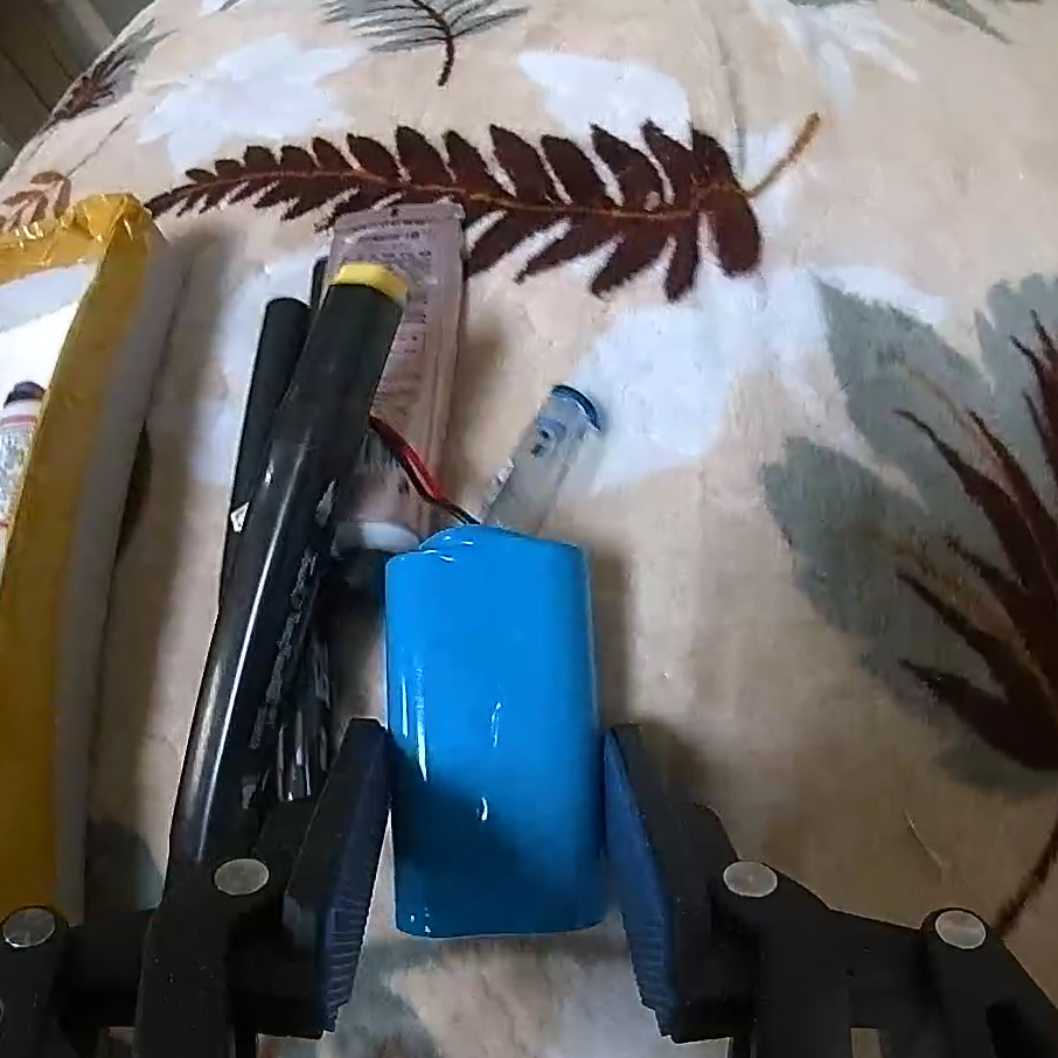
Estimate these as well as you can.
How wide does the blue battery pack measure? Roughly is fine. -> 3 cm.
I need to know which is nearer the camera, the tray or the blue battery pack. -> The blue battery pack.
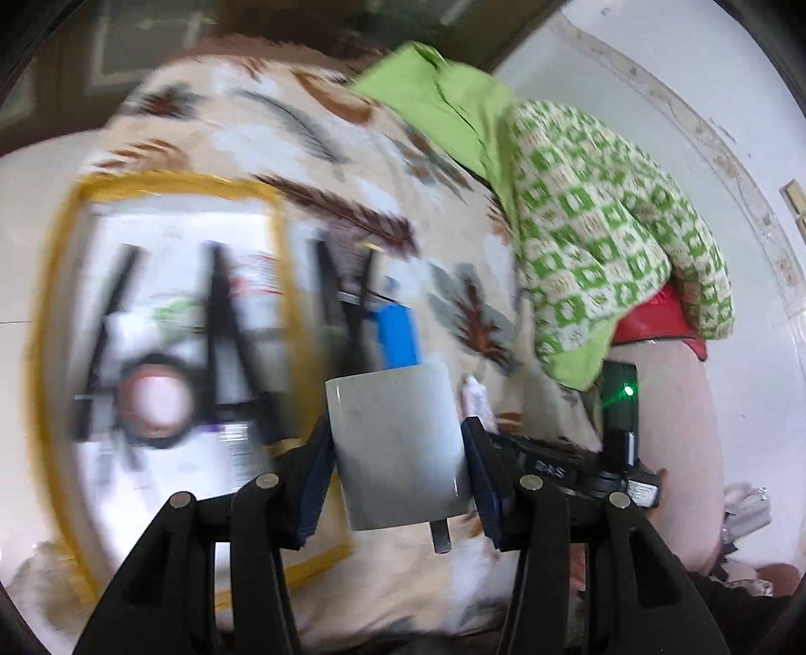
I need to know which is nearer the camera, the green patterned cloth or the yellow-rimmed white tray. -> The yellow-rimmed white tray.
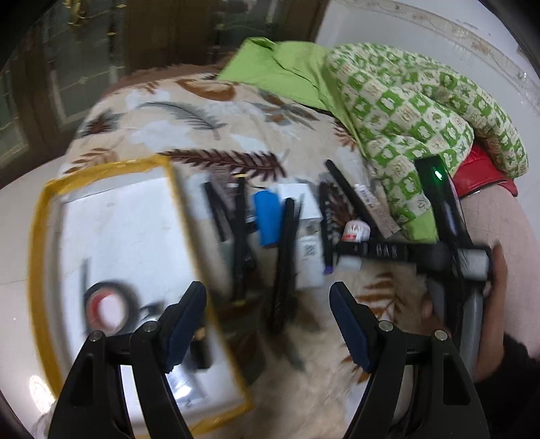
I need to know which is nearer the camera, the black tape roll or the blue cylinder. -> The black tape roll.
